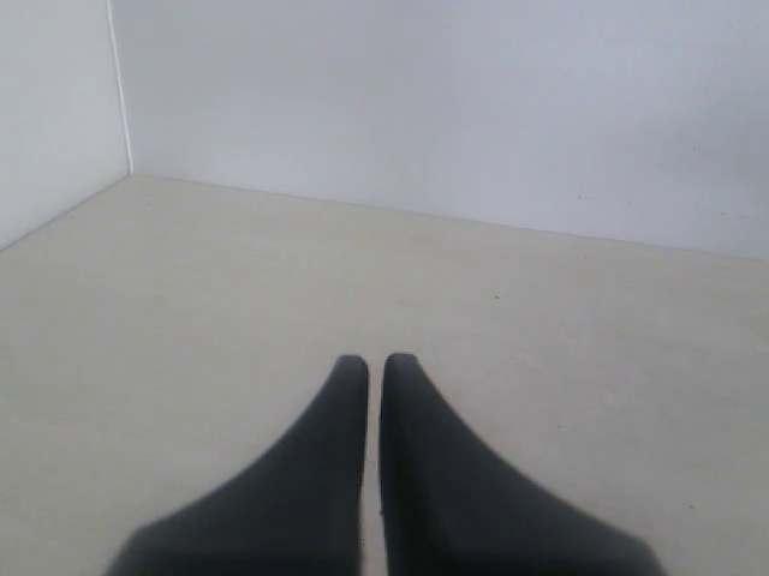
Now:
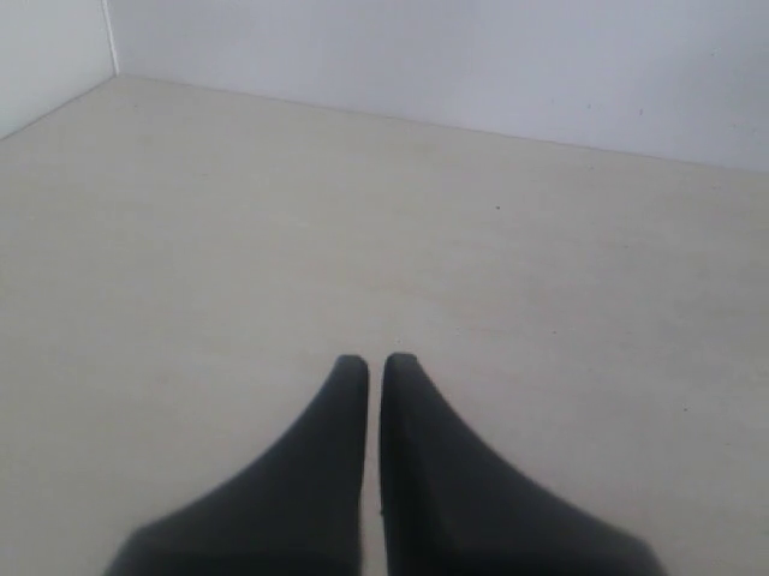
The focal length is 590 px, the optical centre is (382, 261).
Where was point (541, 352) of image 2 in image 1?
[546, 446]
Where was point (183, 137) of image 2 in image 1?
[194, 232]
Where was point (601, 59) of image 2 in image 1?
[590, 154]
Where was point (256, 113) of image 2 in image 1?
[264, 207]
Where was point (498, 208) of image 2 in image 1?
[498, 297]
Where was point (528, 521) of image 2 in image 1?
on the gripper
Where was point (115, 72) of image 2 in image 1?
[130, 172]
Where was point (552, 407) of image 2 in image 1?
hidden
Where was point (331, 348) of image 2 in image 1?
hidden
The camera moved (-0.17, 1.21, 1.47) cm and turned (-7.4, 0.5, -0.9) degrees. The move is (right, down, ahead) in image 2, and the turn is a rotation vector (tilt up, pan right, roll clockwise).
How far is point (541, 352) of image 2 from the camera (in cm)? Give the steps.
In image 1: (546, 446)
Lens distortion: small
Corrected for the turn = (546, 446) rotated by (7.4, -0.5, 0.9) degrees = (533, 367)
Shift in y = 367 − 352 = 15 px
Pixels from centre = 367 − 261 = 106 px
Depth = (focal length × move down − pixels from centre × move ahead) / shift = (590 × 1.21 − 106 × 1.47) / 15 = (713.9 − 155.82) / 15 = 558.08 / 15 = 37.2 cm
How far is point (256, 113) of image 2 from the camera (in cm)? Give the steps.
In image 1: (264, 207)
Lens distortion: small
Corrected for the turn = (264, 207) rotated by (7.4, -0.5, 0.9) degrees = (258, 127)
Shift in y = 127 − 113 = 14 px
Pixels from centre = 127 − 261 = -134 px
Depth = (focal length × move down − pixels from centre × move ahead) / shift = (590 × 1.21 − (-134) × 1.47) / 14 = (713.9 − (-196.98)) / 14 = 910.88 / 14 = 65.1 cm
